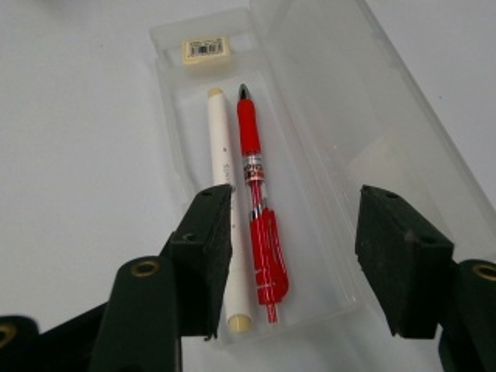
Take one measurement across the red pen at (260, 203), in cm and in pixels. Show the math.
Actual size: about 14.4 cm
Edges: (244, 85), (277, 319)
Size in pixels = sqrt((277 - 244)^2 + (319 - 85)^2) = 236 px
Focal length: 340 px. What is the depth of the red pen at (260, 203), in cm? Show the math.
Depth = focal length * actual size / size in pixels = 340 * 14.4 / 236 = 20.7 cm
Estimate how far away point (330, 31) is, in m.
0.252
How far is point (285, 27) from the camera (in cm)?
25.6
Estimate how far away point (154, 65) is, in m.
0.243
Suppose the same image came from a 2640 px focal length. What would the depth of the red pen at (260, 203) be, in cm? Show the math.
Depth = focal length * actual size / size in pixels = 2640 * 14.4 / 236 = 161.1 cm
